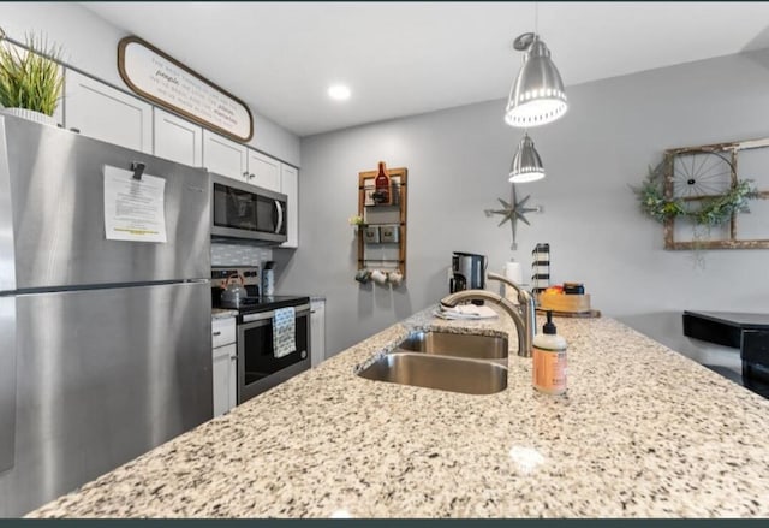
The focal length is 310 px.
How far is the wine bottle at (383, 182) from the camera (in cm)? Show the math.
Opposite edges: (382, 161), (382, 203)
Actual size ≈ 33.7 cm
Size in pixels = 203 − 161 = 42 px
Depth = focal length × actual size ÷ size in pixels = 310 × 33.7 ÷ 42 = 248.7 cm
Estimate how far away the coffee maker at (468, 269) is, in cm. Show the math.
Opposite edges: (458, 251), (458, 292)
Actual size ≈ 26.7 cm
Size in pixels = 292 − 251 = 41 px
Depth = focal length × actual size ÷ size in pixels = 310 × 26.7 ÷ 41 = 201.9 cm
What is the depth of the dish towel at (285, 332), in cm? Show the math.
Opposite edges: (284, 307), (284, 356)
Actual size ≈ 33.0 cm
Size in pixels = 356 − 307 = 49 px
Depth = focal length × actual size ÷ size in pixels = 310 × 33.0 ÷ 49 = 208.8 cm
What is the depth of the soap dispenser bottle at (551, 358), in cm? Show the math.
Opposite edges: (549, 310), (549, 394)
Actual size ≈ 17.8 cm
Size in pixels = 394 − 310 = 84 px
Depth = focal length × actual size ÷ size in pixels = 310 × 17.8 ÷ 84 = 65.7 cm
